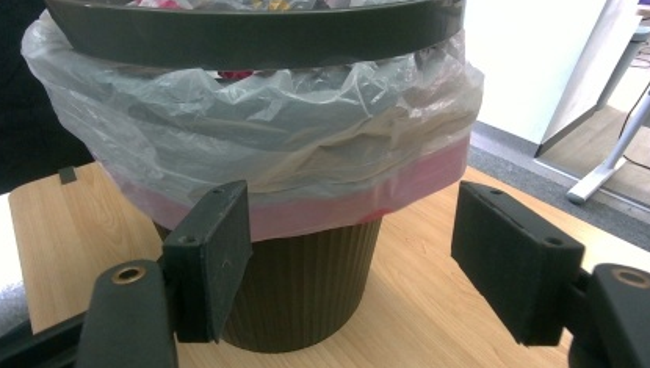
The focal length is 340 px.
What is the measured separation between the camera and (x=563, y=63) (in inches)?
57.95

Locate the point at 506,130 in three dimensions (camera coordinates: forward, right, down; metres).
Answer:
(1.761, 0.938, -0.276)

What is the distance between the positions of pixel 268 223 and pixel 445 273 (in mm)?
288

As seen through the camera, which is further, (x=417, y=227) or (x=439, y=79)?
(x=417, y=227)

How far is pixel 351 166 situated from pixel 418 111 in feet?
0.142

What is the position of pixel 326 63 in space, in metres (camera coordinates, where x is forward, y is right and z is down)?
(0.146, 0.001, -0.052)

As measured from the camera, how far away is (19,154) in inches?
42.58

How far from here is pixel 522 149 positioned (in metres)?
1.719

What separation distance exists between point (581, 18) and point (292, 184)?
172.1 centimetres

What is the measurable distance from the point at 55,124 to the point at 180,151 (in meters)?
1.276

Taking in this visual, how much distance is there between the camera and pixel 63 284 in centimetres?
37.4

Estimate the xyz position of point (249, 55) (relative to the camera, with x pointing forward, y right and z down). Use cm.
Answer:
(14.1, -3.1, -5.3)

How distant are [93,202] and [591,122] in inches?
97.54

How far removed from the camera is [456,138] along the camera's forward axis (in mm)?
199

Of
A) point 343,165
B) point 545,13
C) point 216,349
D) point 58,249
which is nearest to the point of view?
point 343,165

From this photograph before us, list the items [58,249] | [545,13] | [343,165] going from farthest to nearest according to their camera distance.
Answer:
1. [545,13]
2. [58,249]
3. [343,165]

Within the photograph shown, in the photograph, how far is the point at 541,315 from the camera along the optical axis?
0.237ft

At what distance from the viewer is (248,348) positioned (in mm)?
315

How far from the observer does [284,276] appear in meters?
0.244

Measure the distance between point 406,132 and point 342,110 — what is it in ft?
0.137

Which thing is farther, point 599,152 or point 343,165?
point 599,152

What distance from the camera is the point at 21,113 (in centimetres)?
103.7

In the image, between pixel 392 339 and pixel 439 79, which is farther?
pixel 392 339
